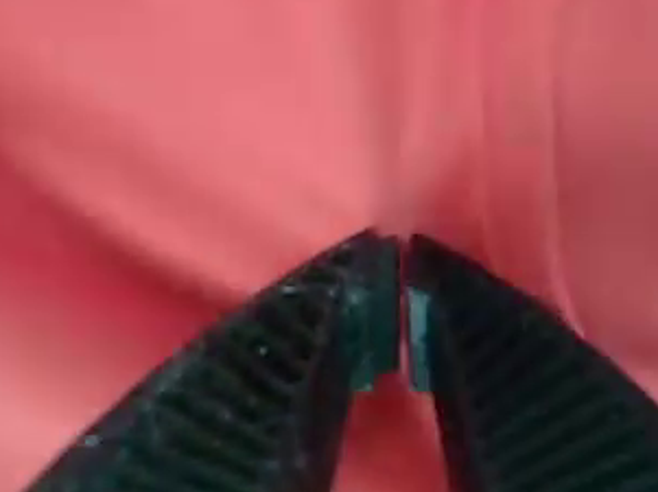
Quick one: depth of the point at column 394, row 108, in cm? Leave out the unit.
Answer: 11.0
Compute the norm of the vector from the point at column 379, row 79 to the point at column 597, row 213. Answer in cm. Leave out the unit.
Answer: 3.0
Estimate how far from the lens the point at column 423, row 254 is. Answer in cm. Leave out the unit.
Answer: 12.1
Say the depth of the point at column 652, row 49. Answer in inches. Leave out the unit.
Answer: 3.7
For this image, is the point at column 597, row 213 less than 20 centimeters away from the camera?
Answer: Yes
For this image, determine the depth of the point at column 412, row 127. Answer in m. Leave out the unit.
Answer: 0.112
